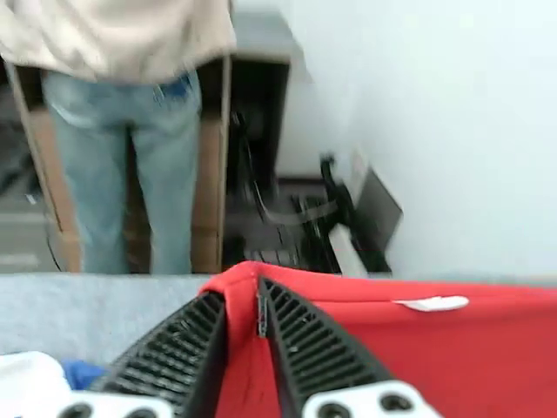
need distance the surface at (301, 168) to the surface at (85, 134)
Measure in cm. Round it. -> 126 cm
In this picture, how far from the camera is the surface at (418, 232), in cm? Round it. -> 122 cm
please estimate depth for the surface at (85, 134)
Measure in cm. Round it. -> 96 cm
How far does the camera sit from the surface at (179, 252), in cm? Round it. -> 130 cm
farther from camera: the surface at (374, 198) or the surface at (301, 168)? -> the surface at (301, 168)
